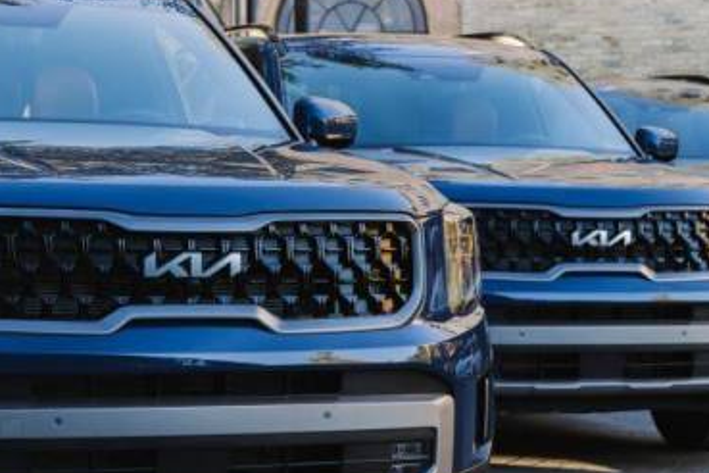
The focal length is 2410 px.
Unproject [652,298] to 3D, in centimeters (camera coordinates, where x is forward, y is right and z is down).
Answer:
(983, 122, 26)

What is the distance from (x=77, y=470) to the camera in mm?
5927

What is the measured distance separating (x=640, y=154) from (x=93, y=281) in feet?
18.1

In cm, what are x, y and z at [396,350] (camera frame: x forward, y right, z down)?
(625, 11, 30)

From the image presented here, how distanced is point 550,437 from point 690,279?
5.95 feet

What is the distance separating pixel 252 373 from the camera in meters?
6.03

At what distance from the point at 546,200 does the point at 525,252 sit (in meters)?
0.23

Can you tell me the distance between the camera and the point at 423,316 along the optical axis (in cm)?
642

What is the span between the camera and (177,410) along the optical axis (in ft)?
19.5

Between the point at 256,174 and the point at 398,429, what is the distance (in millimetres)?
777

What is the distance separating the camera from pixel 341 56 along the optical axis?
1195cm

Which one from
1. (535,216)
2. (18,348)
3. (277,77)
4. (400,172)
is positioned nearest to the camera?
(18,348)

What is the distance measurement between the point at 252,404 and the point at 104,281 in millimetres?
479

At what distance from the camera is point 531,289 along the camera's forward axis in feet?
32.1

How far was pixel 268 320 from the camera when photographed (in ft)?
20.1

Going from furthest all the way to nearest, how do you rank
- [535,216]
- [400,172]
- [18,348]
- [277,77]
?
[277,77]
[535,216]
[400,172]
[18,348]

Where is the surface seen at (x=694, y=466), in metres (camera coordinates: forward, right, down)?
(10.23, 1.45, 0.98)

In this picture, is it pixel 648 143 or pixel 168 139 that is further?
pixel 648 143

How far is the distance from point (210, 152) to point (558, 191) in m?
3.39

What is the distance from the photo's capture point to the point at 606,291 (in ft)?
32.2

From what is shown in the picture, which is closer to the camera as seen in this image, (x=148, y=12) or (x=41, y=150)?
(x=41, y=150)

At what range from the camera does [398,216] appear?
6.40 metres

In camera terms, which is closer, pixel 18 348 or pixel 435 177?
pixel 18 348
